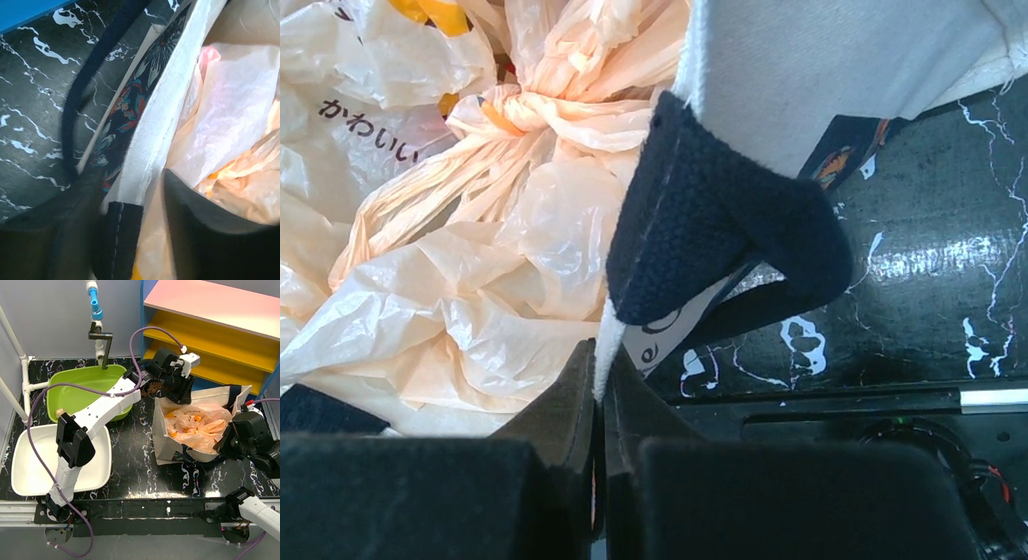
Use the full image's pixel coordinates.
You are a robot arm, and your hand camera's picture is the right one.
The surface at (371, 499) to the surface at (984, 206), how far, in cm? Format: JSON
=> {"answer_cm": 33.2}
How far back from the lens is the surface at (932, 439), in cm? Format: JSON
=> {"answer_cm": 30.1}
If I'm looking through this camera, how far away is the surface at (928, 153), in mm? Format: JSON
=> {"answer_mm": 293}
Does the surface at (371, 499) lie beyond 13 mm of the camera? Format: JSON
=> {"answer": true}
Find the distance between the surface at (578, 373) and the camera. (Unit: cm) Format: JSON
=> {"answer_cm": 11.3}
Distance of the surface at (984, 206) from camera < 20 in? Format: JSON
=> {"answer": true}
